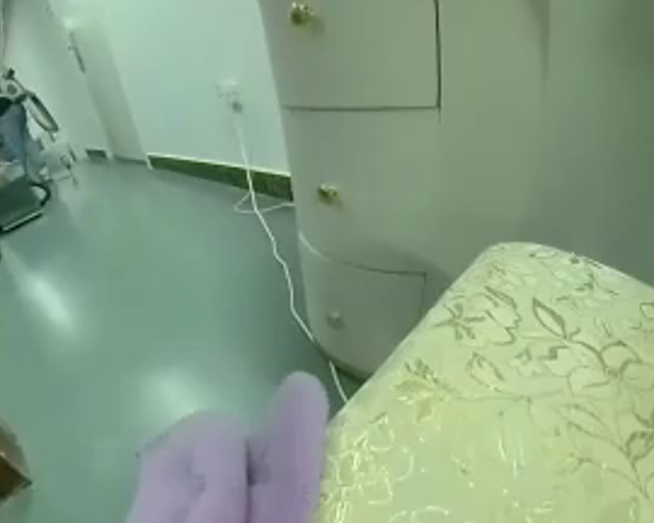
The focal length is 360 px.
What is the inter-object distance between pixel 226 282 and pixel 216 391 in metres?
0.44

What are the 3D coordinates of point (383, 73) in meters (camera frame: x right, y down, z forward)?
(0.067, -0.208, 0.420)

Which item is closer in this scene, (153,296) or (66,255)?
(153,296)

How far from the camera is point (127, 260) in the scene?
51.37 inches

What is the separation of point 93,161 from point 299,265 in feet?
10.37

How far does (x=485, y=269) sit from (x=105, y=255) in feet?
4.96

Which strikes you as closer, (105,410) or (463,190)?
(463,190)

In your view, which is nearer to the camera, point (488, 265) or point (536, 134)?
point (488, 265)

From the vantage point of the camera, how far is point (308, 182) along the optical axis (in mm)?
557

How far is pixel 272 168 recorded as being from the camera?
157.1 centimetres

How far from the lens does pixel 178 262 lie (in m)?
1.24

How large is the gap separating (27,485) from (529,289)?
859 mm

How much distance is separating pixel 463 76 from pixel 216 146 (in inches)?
62.25

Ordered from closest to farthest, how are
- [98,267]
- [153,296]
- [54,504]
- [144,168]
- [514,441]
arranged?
[514,441] < [54,504] < [153,296] < [98,267] < [144,168]

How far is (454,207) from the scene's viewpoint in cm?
49.5

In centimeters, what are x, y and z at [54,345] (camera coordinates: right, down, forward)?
(-80.4, 20.4, 87.8)

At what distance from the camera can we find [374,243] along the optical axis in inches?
21.31

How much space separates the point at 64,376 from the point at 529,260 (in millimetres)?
1005

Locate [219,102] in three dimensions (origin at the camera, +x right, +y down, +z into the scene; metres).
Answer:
(-0.439, -0.718, 1.605)

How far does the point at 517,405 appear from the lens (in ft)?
0.46

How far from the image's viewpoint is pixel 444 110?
43.2 centimetres

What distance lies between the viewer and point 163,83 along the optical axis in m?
1.83

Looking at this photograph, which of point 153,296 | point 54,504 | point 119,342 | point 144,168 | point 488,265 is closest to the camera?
point 488,265
